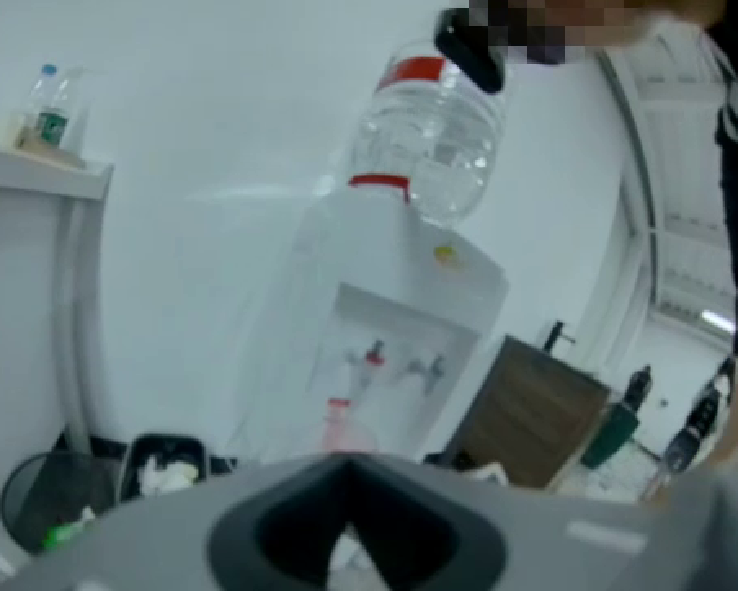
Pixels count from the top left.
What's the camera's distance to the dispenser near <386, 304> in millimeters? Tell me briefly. Roughly 292 millimetres from the viewpoint.
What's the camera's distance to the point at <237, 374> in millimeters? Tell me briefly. Roughly 547 millimetres from the viewpoint.
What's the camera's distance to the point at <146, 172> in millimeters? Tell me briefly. Roughly 373 millimetres from the viewpoint.
